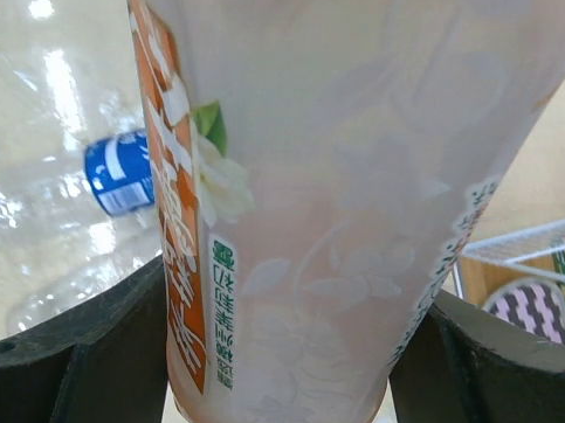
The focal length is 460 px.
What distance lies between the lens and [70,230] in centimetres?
41.3

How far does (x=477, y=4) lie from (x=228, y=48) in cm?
2.6

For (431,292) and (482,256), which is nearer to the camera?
(431,292)

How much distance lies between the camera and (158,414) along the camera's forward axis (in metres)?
0.120

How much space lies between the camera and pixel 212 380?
0.100m

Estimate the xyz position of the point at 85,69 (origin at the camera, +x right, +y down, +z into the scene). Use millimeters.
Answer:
(-177, -128, 411)

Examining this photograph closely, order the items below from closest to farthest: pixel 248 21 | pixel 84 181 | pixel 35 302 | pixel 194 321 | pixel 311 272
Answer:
pixel 248 21, pixel 311 272, pixel 194 321, pixel 84 181, pixel 35 302

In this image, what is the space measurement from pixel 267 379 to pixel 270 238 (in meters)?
0.040

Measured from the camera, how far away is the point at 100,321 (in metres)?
0.090

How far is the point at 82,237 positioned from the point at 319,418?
363 millimetres

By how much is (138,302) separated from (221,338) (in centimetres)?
2.8

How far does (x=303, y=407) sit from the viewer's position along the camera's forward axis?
0.330 feet

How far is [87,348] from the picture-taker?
0.258 ft

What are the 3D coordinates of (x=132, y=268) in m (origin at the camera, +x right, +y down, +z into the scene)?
(-0.137, 0.052, 0.420)

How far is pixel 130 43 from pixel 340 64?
1.365 ft

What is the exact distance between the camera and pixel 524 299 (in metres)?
0.428

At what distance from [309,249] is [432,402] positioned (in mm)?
50

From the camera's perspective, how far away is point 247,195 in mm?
60

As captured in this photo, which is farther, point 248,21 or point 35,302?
point 35,302

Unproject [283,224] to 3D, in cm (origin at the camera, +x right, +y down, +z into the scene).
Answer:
(0.0, 0.2, 6.3)

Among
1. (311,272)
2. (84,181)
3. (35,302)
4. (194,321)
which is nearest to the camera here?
(311,272)

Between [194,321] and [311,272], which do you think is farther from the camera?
[194,321]

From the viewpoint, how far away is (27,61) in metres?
0.405
